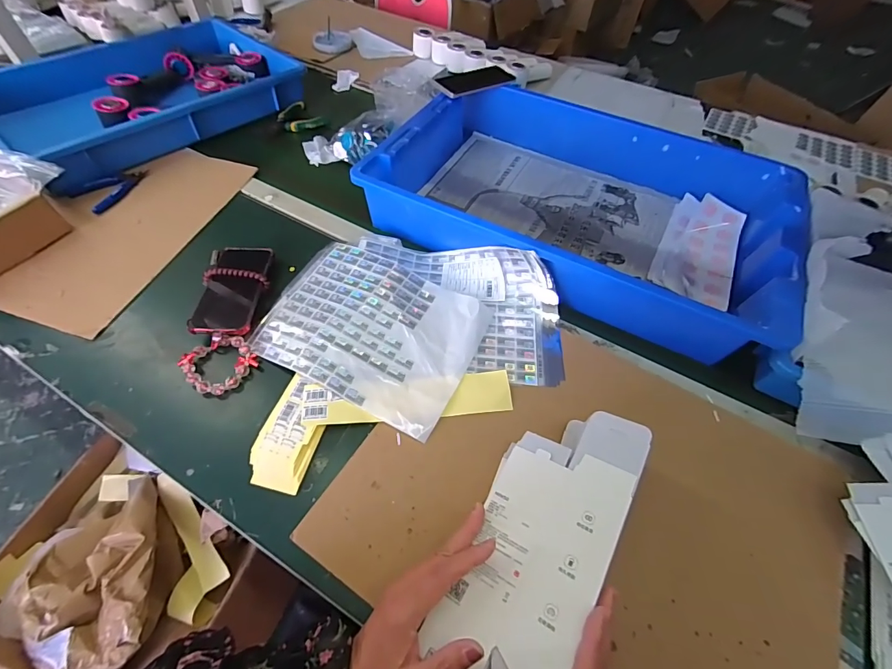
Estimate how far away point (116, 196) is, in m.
0.710
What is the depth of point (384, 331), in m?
0.553
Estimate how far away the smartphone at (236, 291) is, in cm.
58.6
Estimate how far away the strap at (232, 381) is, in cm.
53.3
